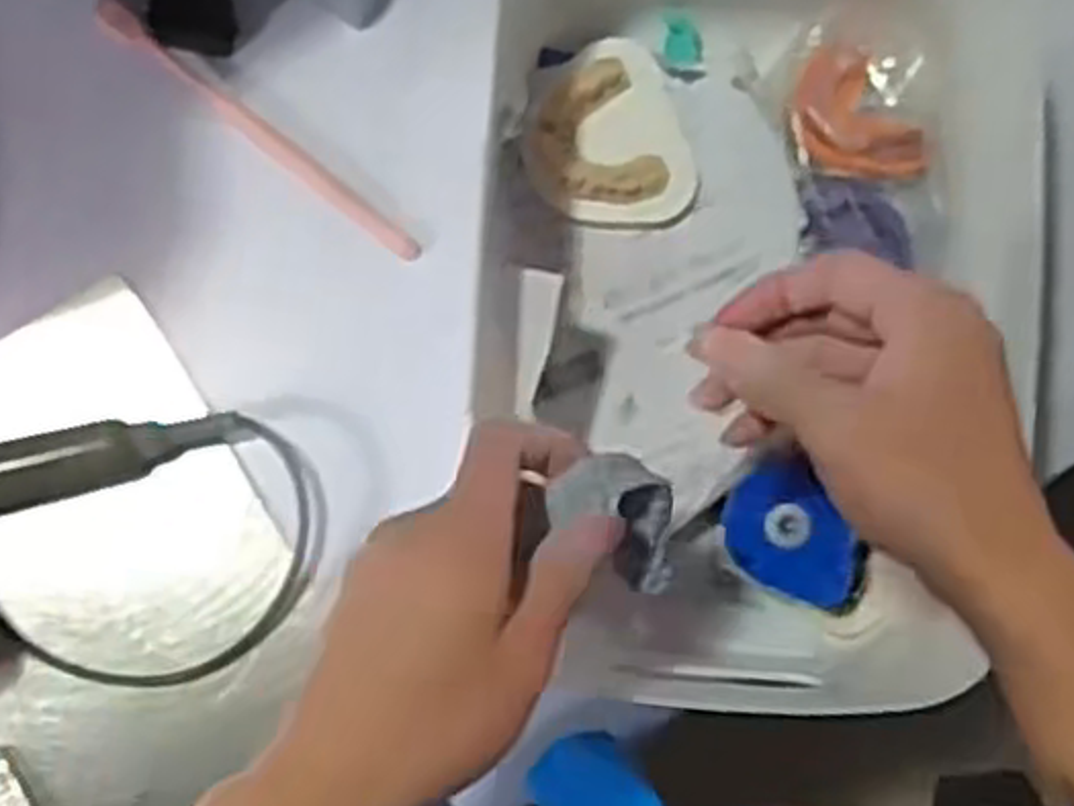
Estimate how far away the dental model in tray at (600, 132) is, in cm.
60.1
